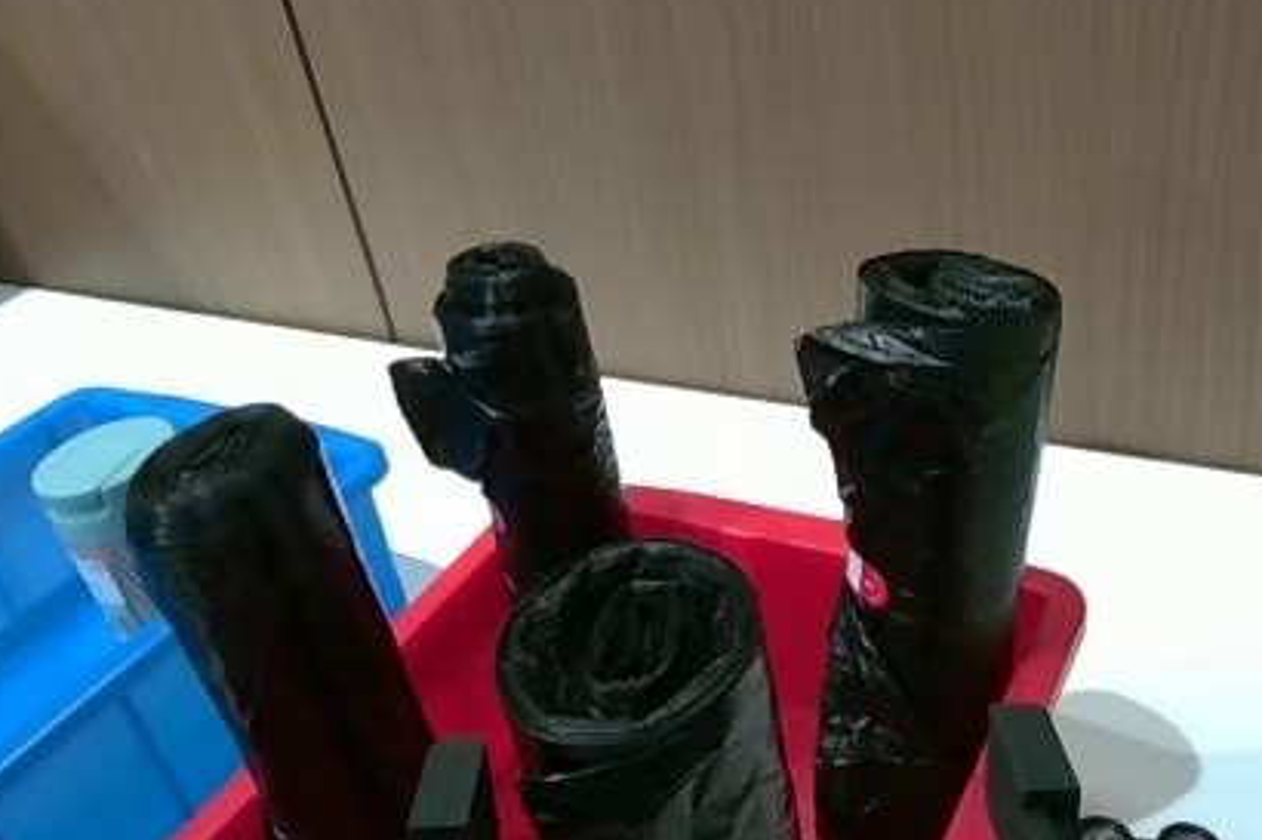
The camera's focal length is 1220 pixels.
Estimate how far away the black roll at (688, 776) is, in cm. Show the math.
Actual size ~ 4.0 cm
Edges: (527, 806), (782, 759)
Size in pixels = sqrt((782 - 527)**2 + (806 - 759)**2) = 259 px
Depth = focal length * actual size / size in pixels = 1220 * 4.0 / 259 = 18.8 cm
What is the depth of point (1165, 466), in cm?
48.1
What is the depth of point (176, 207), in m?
0.703
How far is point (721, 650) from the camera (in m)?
0.186
